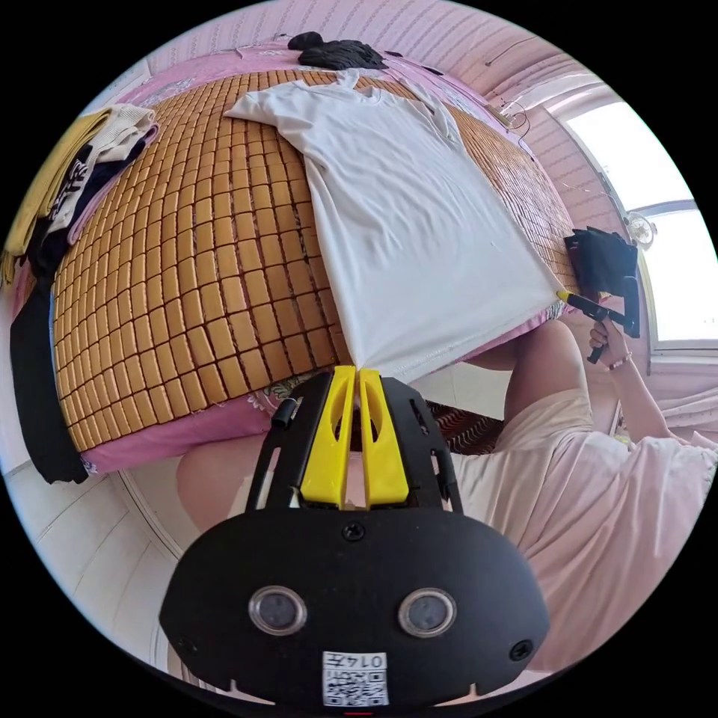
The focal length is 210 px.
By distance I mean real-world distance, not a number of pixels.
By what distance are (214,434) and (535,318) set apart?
0.655 meters

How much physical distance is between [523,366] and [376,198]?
455mm

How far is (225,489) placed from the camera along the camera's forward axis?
0.561 feet

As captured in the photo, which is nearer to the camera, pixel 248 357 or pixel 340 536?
pixel 340 536

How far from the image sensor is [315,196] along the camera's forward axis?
0.676 ft

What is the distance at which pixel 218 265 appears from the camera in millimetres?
179

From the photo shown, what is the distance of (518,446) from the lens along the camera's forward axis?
0.905 feet

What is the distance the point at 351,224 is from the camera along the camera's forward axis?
0.222 meters

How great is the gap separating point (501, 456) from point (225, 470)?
367 millimetres

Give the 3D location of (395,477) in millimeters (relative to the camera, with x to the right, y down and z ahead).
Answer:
(11, 38, 65)

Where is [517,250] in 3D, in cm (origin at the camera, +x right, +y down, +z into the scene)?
(34.8, -26.2, 35.3)

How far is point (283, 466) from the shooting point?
66 mm

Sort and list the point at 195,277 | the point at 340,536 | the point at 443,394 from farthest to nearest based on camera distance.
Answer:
1. the point at 443,394
2. the point at 195,277
3. the point at 340,536

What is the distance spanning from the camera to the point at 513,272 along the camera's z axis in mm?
341

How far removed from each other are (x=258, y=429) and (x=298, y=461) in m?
0.187

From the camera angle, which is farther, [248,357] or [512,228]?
[512,228]

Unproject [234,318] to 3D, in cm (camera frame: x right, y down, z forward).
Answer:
(-13.2, -4.8, 18.8)

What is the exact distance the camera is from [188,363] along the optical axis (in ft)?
0.570

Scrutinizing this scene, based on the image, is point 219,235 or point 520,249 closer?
point 219,235

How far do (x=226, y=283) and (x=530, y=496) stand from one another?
434 mm

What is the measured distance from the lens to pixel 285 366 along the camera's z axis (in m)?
0.209

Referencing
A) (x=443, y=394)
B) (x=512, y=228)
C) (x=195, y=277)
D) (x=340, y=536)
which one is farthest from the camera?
(x=443, y=394)

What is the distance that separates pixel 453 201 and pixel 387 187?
13.6 cm
